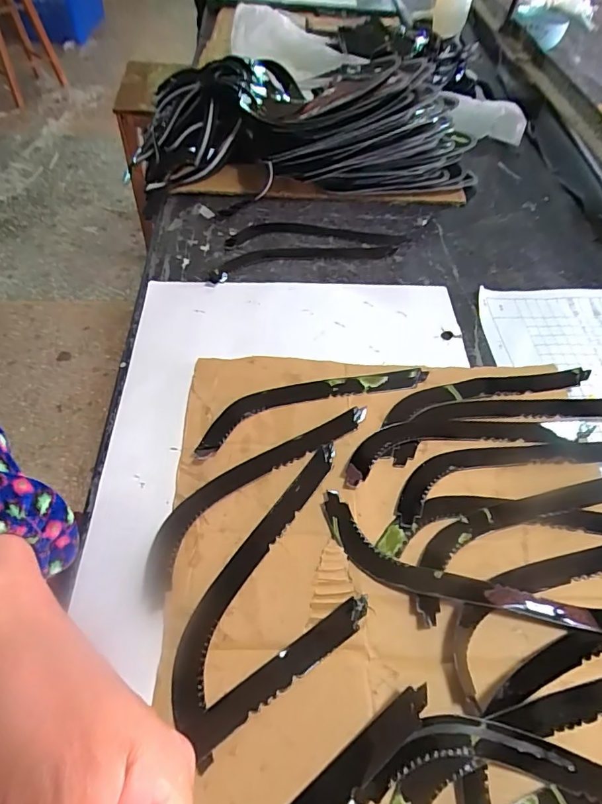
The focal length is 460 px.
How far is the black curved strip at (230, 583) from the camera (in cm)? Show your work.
Endpoints: (328, 444), (199, 770)
Actual span ≈ 23.9 cm
Apparent span = √((328 − 199)² + (770 − 444)²) = 351 px
Distance = focal length × actual span / apparent span = 460 × 23.9 / 351 = 31.3 cm
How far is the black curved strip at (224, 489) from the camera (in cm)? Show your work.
Endpoints: (148, 592), (353, 408)
Actual span ≈ 21.1 cm
Apparent span = √((353 − 148)² + (592 − 408)²) = 275 px
Distance = focal length × actual span / apparent span = 460 × 21.1 / 275 = 35.3 cm
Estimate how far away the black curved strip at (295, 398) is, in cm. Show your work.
Endpoints: (194, 450), (428, 371)
Actual span ≈ 21.5 cm
Apparent span = √((428 − 194)² + (450 − 371)²) = 247 px
Distance = focal length × actual span / apparent span = 460 × 21.5 / 247 = 40.0 cm
